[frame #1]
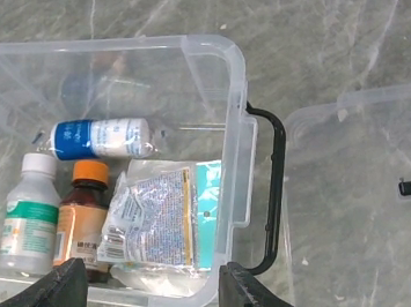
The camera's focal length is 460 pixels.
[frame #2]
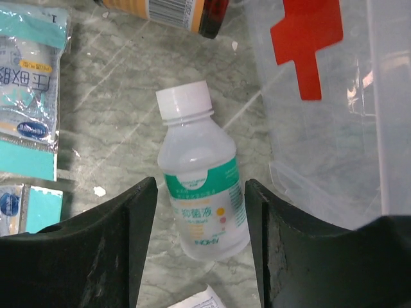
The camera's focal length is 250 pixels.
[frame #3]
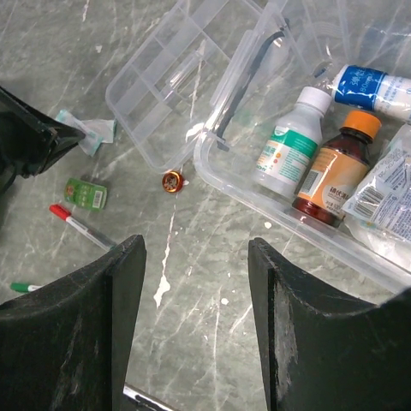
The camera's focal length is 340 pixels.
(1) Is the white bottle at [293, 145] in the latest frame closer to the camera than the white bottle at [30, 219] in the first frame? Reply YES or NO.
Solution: YES.
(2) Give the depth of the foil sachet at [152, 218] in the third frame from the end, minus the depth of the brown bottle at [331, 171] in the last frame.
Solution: 5.5 cm.
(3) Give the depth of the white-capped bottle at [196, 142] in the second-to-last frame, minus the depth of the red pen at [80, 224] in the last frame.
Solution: -32.9 cm.
